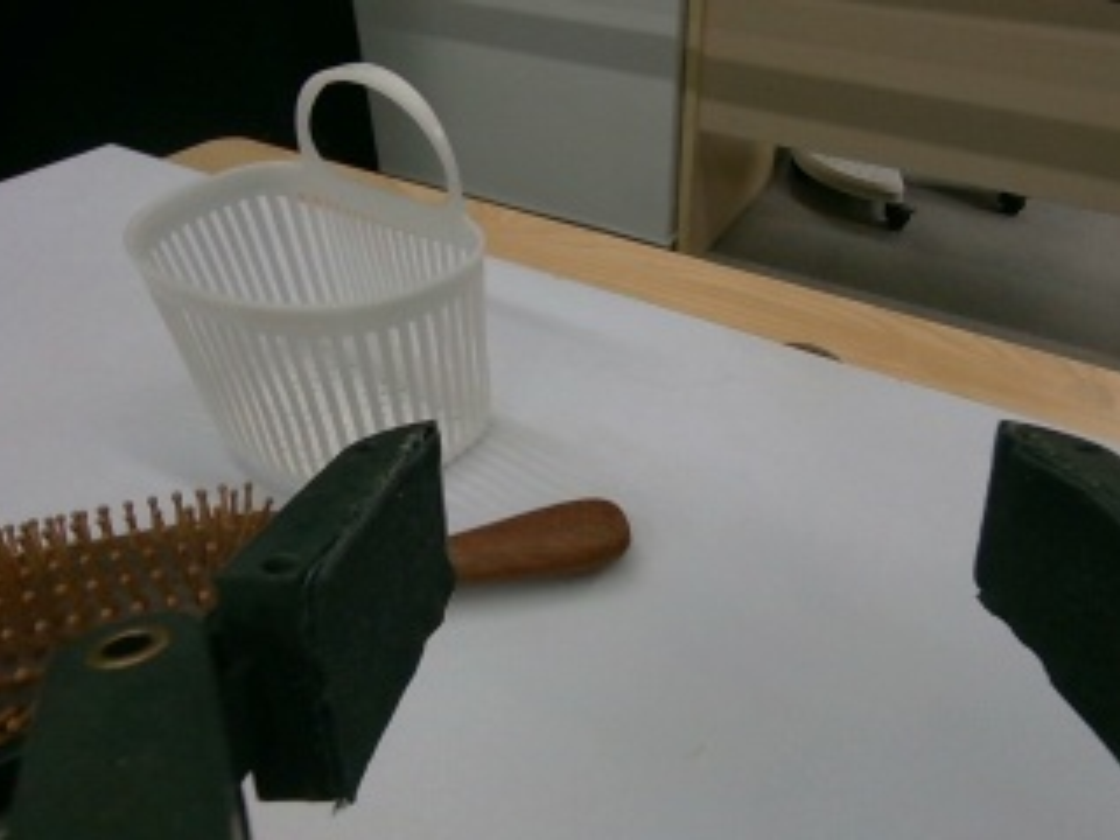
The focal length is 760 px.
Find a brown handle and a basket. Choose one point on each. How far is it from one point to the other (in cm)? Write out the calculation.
Brown handle: at (568, 537), depth ~ 27.8 cm
Basket: at (309, 271), depth ~ 35.8 cm
Gap in the image plane ~ 17.3 cm
Depth gap = 35.8 - 27.8 = 8.0 cm
Distance = sqrt(gap in the image plane**2 + depth gap**2) = sqrt(17.3**2 + 8.0**2) = 19.1 cm
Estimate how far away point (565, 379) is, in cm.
37.8
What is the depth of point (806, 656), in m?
0.265
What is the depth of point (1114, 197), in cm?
120.8
